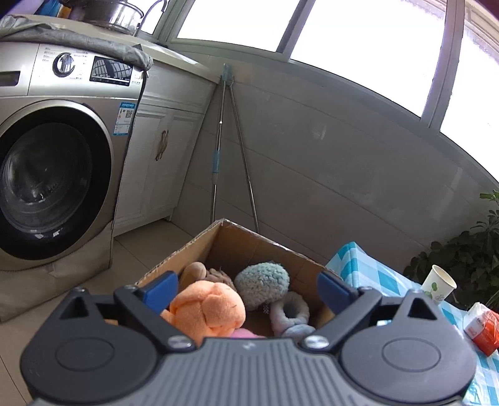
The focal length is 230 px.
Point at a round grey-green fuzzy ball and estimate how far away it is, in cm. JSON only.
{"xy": [264, 282], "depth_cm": 29.5}
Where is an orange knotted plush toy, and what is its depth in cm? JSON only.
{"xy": [206, 309], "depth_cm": 21.0}
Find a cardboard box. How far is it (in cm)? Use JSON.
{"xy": [227, 247], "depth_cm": 35.4}
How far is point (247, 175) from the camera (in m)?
1.07
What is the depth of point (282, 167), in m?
1.01
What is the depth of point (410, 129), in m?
0.75
